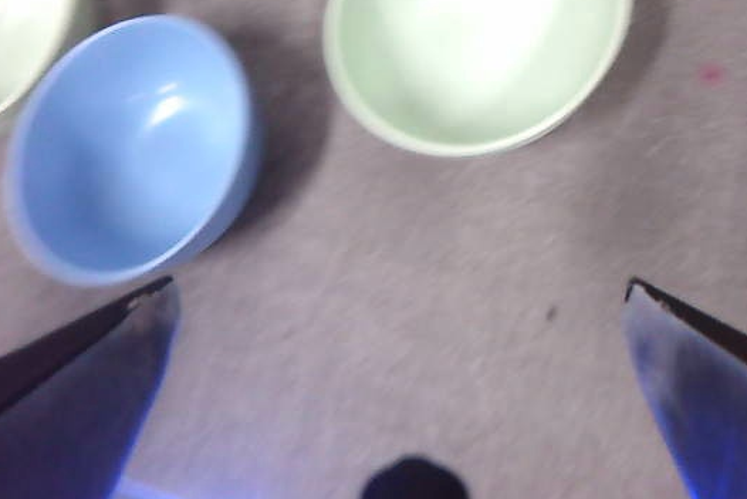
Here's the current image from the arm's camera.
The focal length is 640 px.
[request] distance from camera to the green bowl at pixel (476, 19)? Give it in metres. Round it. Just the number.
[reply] 0.34
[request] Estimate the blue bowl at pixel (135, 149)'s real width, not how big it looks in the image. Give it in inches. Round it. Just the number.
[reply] 6
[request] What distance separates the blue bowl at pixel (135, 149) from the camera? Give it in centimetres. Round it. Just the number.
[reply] 39
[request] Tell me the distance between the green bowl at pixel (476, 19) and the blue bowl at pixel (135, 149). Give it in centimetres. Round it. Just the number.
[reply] 22
